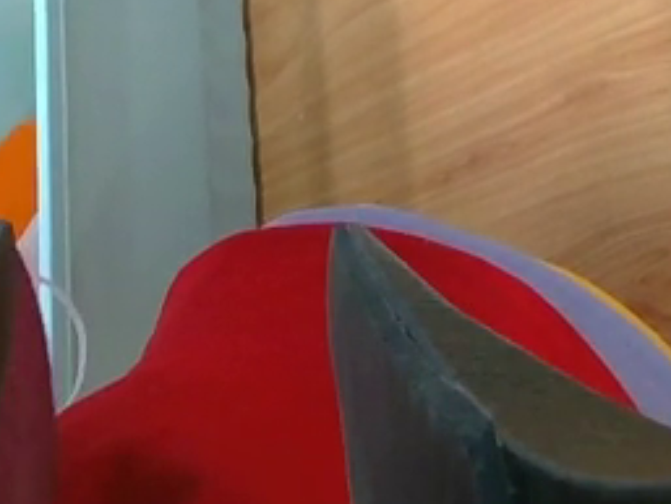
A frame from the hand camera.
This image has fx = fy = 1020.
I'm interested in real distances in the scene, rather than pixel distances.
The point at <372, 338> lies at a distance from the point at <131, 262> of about 400 mm.
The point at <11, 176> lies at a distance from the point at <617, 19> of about 410 mm.
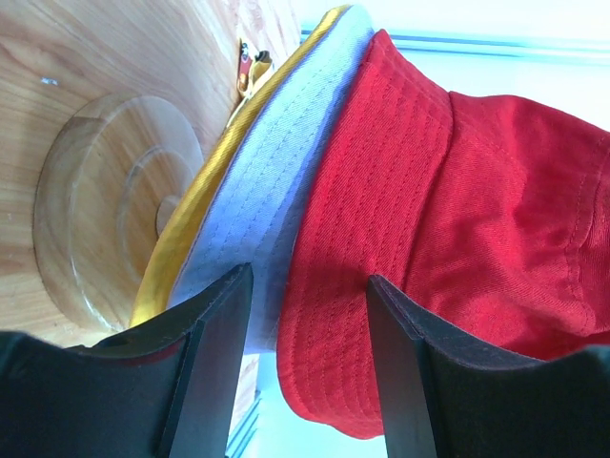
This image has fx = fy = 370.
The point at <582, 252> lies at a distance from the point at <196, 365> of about 166 mm.
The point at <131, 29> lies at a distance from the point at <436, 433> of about 268 mm.
